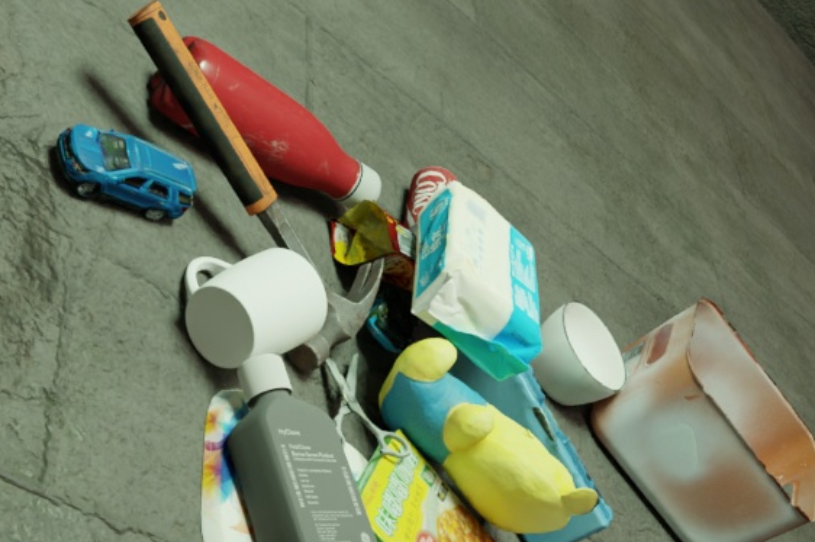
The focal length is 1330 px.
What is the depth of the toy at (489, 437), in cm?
117.2
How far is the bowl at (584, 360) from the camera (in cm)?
148.1
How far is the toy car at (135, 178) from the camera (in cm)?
104.4
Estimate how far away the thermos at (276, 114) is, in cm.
120.5
